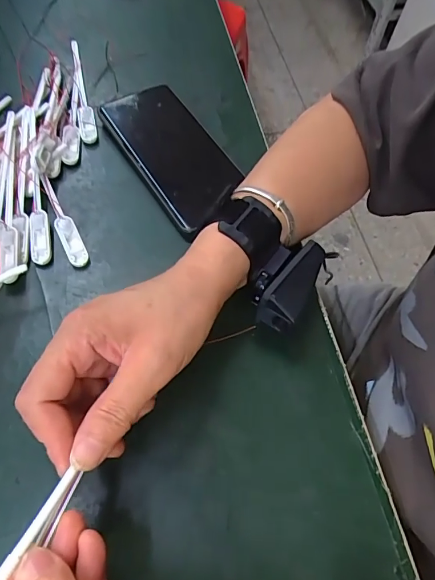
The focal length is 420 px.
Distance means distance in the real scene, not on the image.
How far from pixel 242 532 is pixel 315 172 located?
9.55 inches

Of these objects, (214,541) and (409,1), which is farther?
(409,1)

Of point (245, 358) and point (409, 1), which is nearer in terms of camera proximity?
point (245, 358)

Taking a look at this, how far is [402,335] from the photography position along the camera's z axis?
0.32 m

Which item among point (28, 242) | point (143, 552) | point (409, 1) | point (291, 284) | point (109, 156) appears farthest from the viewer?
point (409, 1)

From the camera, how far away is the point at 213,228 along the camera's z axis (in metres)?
0.27

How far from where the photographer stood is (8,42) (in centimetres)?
44.2

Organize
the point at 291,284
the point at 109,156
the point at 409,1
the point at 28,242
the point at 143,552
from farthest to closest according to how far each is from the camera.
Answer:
the point at 409,1
the point at 109,156
the point at 28,242
the point at 291,284
the point at 143,552

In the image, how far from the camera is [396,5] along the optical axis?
59.96 inches

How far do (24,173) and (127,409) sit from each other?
0.23 metres

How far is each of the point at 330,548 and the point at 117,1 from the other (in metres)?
0.59

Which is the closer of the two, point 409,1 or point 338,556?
point 338,556

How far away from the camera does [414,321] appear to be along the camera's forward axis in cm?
30.5

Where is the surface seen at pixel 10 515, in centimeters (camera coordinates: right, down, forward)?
(-11.9, 13.0, 24.3)

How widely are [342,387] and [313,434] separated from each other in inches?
1.50

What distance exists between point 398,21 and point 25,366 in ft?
5.56

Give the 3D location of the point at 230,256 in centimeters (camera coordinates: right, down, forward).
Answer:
(0.8, -2.0, 25.5)

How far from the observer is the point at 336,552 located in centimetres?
24.2

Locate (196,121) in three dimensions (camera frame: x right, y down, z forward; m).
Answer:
(-0.020, -0.155, 0.389)

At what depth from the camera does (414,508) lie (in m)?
0.30

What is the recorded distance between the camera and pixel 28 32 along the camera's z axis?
0.46 m

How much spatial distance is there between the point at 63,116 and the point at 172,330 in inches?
10.48
